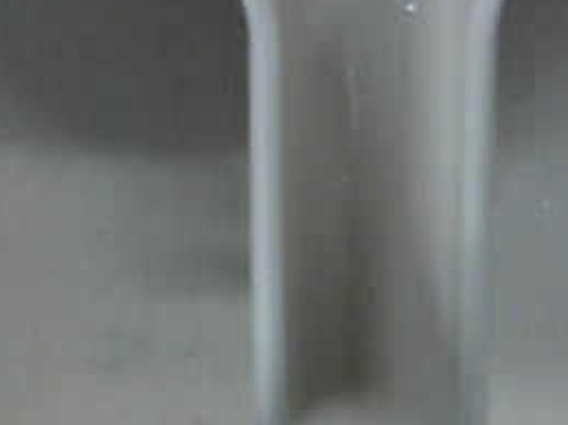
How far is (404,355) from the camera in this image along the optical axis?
172 millimetres

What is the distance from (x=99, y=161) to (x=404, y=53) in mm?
84

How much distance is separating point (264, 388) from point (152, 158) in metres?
0.08

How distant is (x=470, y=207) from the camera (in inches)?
7.26

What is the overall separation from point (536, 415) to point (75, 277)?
0.12m

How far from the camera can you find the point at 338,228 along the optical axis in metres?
0.17

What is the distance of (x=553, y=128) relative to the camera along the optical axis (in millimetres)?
225

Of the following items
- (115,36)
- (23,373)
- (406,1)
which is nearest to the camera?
(406,1)

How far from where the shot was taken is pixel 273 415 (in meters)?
0.17

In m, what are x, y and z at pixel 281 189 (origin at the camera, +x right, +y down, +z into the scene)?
(0.000, -0.004, 0.173)

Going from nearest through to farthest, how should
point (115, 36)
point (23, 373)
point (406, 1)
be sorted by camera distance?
1. point (406, 1)
2. point (115, 36)
3. point (23, 373)

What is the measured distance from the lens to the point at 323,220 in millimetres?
174

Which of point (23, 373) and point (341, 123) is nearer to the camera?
point (341, 123)

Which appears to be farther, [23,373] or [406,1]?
[23,373]

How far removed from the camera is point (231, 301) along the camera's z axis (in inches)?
9.43

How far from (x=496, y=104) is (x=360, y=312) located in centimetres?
7.2

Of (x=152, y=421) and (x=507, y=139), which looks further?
(x=152, y=421)

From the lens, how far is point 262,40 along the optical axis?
169 mm

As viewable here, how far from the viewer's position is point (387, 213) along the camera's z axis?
17.5 cm

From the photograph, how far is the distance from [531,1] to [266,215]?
0.08 m

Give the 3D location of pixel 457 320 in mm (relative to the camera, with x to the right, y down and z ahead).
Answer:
(30, 19, 176)

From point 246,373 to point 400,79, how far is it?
0.325 ft

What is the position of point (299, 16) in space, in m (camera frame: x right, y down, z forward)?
(0.003, -0.032, 0.172)
